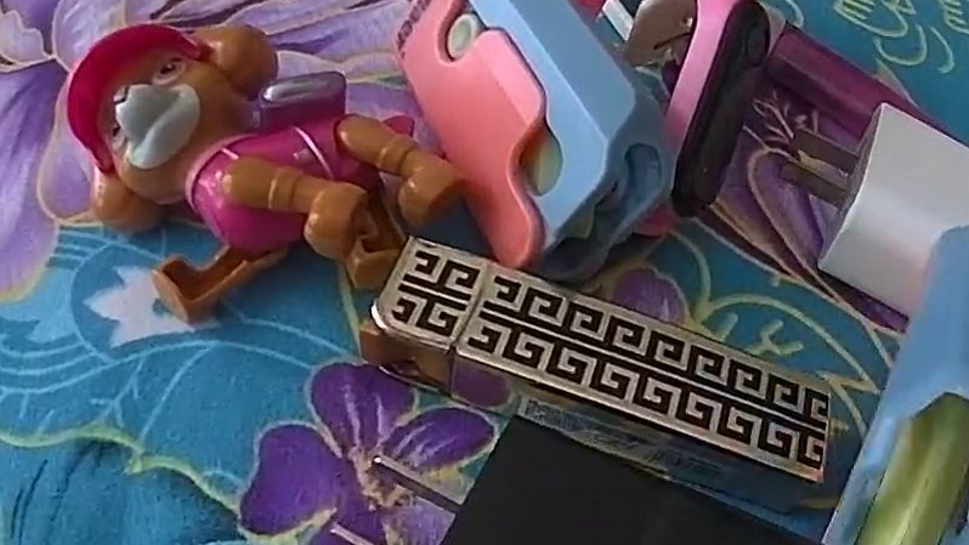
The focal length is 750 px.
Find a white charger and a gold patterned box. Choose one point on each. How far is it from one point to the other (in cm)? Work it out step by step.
White charger: pixel (918, 208), depth ≈ 12.7 cm
Gold patterned box: pixel (613, 367), depth ≈ 11.9 cm
Difference in the image plane ≈ 7.3 cm
Depth difference = 12.7 - 11.9 = 0.8 cm
Distance = sqrt(difference in the image plane^2 + depth difference^2) = sqrt(7.3^2 + 0.8^2) = 7.3 cm
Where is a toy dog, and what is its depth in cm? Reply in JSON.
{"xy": [214, 148], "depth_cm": 12.7}
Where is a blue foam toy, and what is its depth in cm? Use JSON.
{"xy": [928, 466], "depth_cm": 9.0}
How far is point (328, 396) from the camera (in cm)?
12.9
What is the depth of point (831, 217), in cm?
15.7
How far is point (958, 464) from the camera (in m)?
0.089
